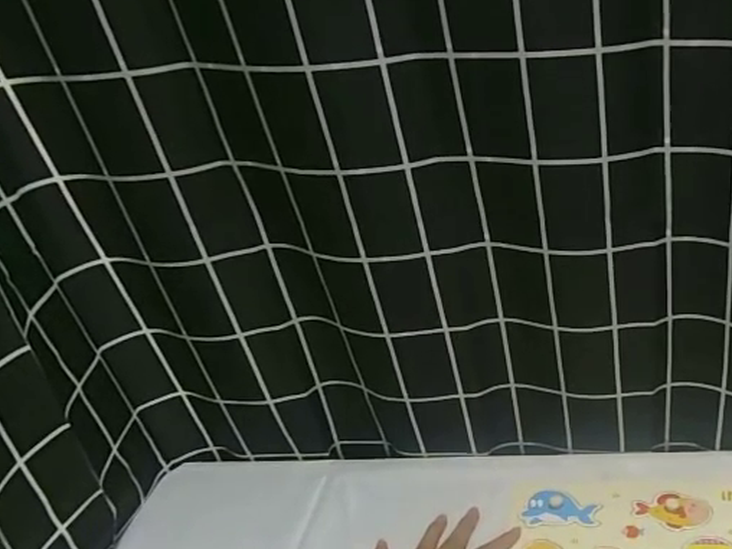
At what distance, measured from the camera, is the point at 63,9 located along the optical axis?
2.030 ft

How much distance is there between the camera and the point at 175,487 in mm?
806

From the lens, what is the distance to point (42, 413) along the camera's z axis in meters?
0.643

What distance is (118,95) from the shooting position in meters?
0.642

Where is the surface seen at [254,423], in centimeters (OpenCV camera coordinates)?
(-11.0, 16.7, 79.2)

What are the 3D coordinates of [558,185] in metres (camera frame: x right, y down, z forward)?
(0.148, -0.077, 0.574)

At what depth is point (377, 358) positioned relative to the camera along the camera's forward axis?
2.386ft

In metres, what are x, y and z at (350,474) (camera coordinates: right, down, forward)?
(-0.016, 0.225, 0.769)

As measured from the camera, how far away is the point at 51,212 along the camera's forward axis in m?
0.715

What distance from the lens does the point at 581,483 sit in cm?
66.7

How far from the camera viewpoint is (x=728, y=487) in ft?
2.003

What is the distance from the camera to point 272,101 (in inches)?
24.02
